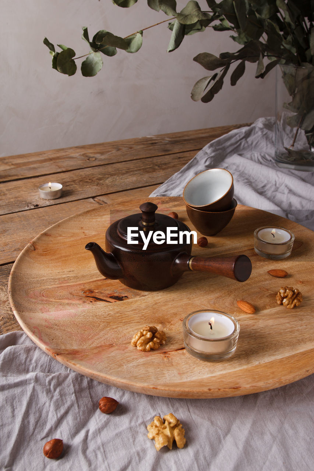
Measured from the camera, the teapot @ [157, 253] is 64.2 centimetres away.
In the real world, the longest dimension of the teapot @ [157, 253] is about 16.6 centimetres.
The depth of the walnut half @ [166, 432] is 53.5 centimetres.
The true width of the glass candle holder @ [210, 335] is 5.0 centimetres.
